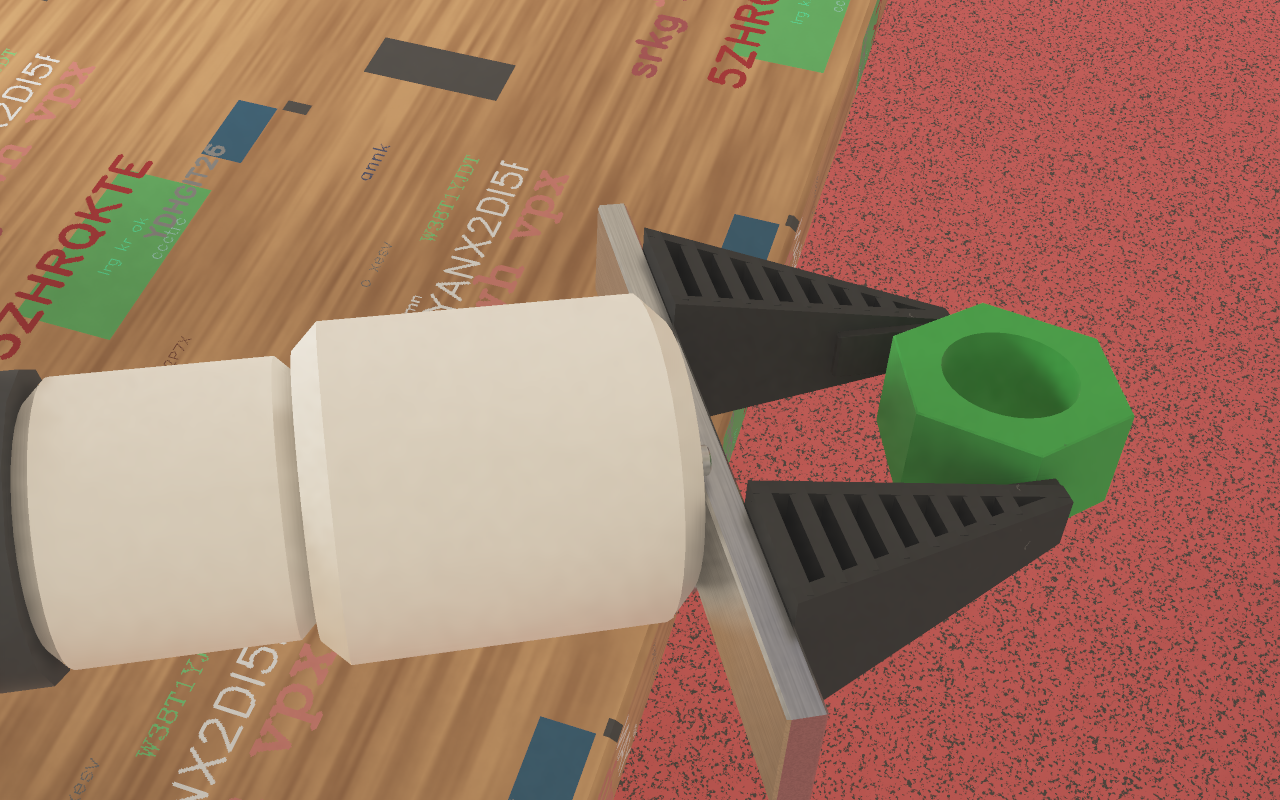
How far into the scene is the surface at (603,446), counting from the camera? Around 211 mm
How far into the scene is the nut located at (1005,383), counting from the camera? Around 264 mm
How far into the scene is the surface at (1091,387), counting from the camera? Around 245 mm
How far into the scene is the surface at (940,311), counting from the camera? Around 270 mm
